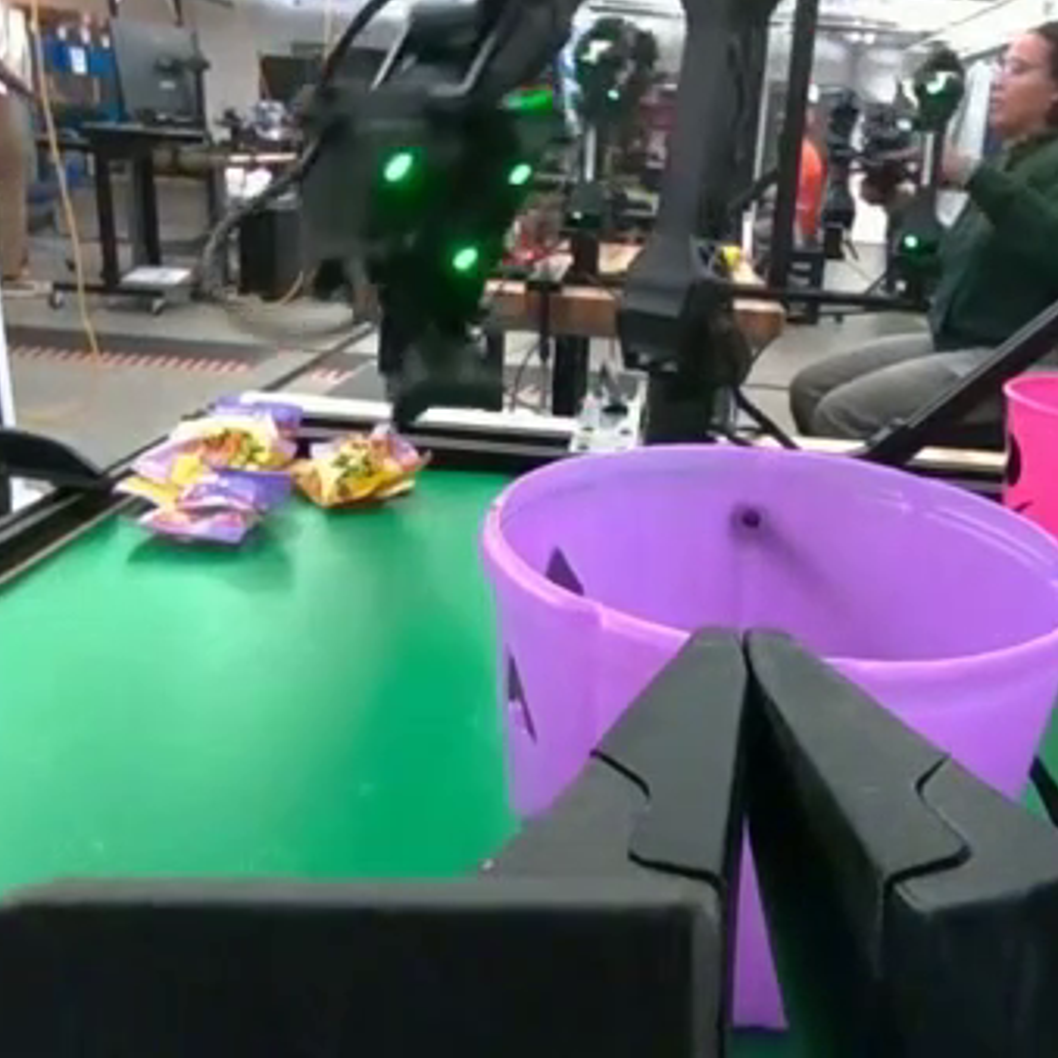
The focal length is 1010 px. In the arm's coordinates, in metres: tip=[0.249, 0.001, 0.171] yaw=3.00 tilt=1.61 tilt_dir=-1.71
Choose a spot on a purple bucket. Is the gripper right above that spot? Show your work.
Purple bucket: pixel (828, 547)
Where the gripper would land: below the image
Offset right in the image ≈ 0.058 m
Offset up in the image ≈ 0.258 m
Image right, in the arm's axes = (cos(yaw), sin(yaw)) = (cos(3.00), sin(3.00)) = (-0.990, 0.141)
Image up, in the arm's axes = (-sin(yaw), cos(yaw)) = (-0.141, -0.990)
Move = offset right × image right + offset up × image up = 0.058 × (-0.990, 0.141) + 0.258 × (-0.141, -0.990) = (-0.094, -0.247) m
New position = tip + move = (0.249, 0.001) + (-0.094, -0.247) = (0.155, -0.246) m
Length of the move = √((-0.094)² + (-0.247)²) = 0.264 m
Lined up (within 0.02 m)? 0.264 ≥ 0.02, so no
